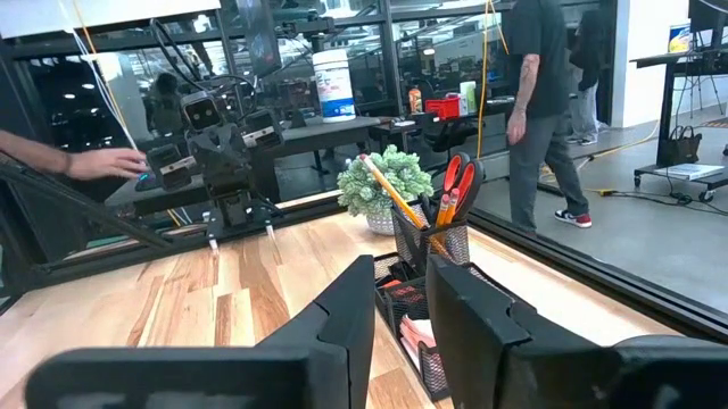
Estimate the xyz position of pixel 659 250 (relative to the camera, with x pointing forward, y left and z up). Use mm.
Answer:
(1974, -1538, -233)

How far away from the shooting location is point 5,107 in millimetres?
1067

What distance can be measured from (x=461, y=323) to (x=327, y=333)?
3.0cm

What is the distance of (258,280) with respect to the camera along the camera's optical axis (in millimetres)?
553

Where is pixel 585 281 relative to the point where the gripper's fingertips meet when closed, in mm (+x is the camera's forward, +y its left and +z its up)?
(315, -234, -67)

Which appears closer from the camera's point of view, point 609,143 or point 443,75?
point 443,75

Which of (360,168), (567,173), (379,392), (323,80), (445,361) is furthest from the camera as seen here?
(567,173)

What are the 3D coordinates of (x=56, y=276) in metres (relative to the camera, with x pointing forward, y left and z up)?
(0.647, 0.557, -0.123)

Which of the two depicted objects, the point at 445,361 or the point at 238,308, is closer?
the point at 445,361

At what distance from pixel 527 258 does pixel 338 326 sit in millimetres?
491

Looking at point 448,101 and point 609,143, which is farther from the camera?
point 609,143

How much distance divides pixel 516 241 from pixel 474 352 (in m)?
0.499

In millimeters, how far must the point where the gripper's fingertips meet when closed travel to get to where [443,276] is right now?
21

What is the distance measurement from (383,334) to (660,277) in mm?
1922

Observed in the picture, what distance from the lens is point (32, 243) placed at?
0.650m

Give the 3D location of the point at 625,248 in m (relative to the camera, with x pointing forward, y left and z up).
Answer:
(2.052, -1.407, -0.230)

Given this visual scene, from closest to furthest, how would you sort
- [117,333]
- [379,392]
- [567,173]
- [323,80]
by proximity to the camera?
[379,392] → [117,333] → [323,80] → [567,173]

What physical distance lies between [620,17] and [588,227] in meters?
2.747

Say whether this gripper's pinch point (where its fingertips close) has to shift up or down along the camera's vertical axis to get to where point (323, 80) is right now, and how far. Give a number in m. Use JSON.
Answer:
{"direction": "up", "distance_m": 0.412}

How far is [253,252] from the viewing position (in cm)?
65.8

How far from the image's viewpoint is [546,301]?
1.340 ft

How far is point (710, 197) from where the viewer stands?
2.490 meters

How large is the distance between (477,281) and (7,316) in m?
0.757

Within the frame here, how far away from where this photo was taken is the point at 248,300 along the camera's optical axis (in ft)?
1.646

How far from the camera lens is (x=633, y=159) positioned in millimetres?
3483

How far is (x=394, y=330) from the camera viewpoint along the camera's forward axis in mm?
378

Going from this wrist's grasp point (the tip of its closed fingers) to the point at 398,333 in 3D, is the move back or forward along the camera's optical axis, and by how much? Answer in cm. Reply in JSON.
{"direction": "forward", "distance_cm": 26.6}
